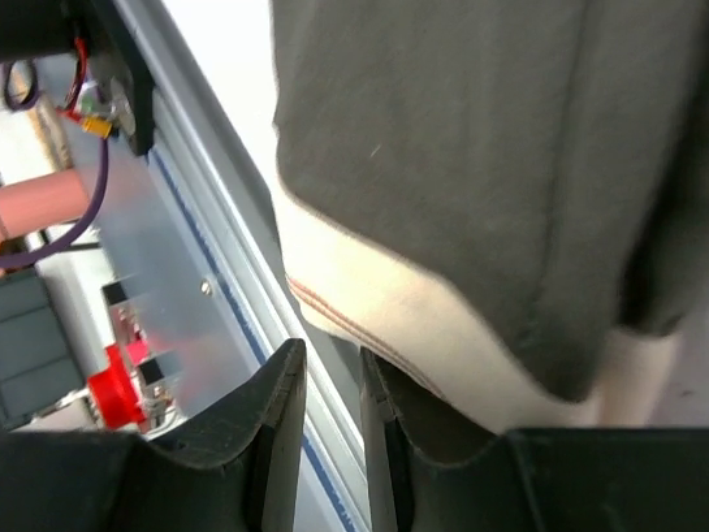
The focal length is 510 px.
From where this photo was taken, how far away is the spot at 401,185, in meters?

Estimated at 0.105 meters.

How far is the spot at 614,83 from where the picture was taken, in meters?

Looks like 0.069 meters.

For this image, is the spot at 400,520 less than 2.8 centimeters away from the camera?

nope

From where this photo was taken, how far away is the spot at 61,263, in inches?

81.0 inches.

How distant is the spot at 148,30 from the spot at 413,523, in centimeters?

Approximately 24.4 centimeters.

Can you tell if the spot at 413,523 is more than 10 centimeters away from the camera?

nope

